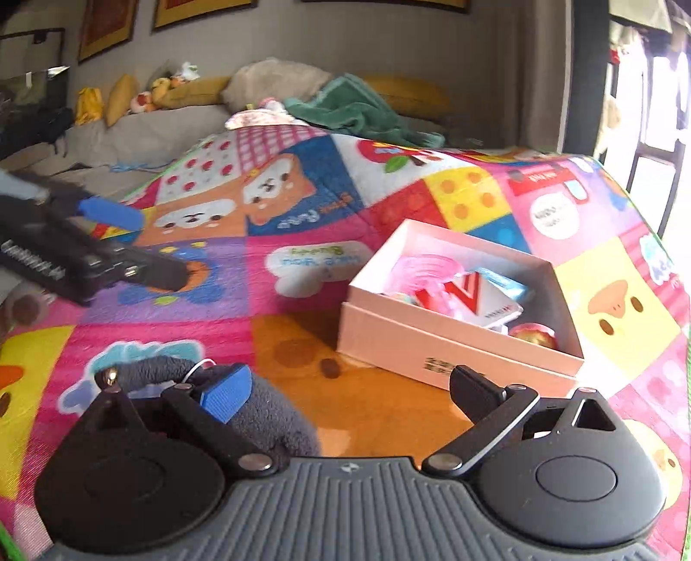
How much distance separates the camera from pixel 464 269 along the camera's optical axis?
388mm

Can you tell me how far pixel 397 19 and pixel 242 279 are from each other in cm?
121.3

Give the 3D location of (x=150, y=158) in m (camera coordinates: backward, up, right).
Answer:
(-1.182, 0.613, -0.918)

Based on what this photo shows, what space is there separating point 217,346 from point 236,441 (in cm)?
22.3

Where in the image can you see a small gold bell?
[111,376]

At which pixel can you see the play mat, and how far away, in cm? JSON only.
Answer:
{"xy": [302, 215], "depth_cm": 50.8}

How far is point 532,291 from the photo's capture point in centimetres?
34.4

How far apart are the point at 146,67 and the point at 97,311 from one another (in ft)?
5.486

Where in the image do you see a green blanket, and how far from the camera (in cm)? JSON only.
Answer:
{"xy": [358, 108], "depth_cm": 86.5}

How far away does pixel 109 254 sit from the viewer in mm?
108

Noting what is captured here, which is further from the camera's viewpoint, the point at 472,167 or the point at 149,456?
the point at 472,167

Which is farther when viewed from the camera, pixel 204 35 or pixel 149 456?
pixel 204 35

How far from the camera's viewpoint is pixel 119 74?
1146mm

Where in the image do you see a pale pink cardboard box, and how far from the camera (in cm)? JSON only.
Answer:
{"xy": [432, 350], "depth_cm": 23.9}

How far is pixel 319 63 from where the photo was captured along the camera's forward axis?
1.024 meters

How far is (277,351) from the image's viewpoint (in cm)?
27.1

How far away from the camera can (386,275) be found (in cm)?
35.0

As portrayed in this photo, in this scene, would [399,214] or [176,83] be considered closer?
[399,214]

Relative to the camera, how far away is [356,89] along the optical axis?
2.904 feet

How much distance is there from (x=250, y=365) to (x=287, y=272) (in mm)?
159

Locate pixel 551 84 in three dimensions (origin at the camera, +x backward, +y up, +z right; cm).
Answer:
(-53.4, 49.2, 47.6)
